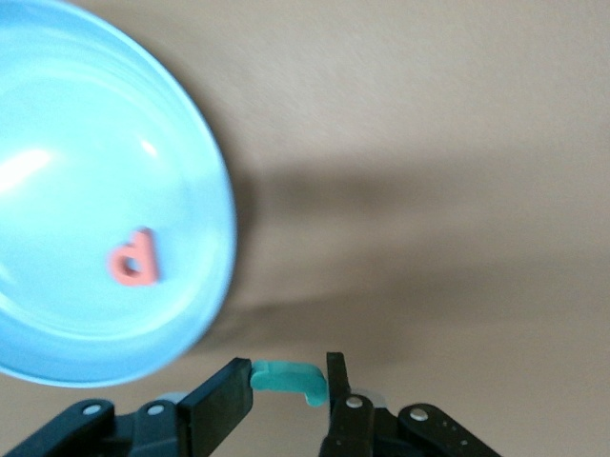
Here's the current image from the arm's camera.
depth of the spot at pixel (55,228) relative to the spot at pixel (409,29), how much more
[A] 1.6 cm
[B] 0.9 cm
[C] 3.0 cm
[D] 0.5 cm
[C] 3.0 cm
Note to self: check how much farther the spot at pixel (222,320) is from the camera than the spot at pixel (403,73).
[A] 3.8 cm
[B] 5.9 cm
[A] 3.8 cm
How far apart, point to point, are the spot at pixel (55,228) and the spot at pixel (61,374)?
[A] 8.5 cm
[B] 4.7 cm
[A] 8.5 cm
